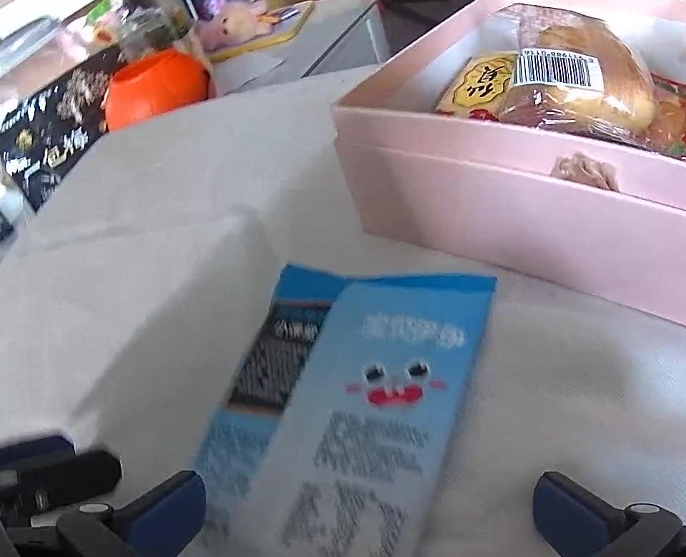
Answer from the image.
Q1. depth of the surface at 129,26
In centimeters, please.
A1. about 67.5 cm

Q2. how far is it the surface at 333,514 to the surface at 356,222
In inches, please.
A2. about 5.7 in

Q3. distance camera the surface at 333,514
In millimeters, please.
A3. about 155 mm

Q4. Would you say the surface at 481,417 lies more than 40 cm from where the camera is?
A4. no

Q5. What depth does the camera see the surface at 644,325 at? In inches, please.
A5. about 6.8 in

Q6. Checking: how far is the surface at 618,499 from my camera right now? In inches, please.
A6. about 5.2 in

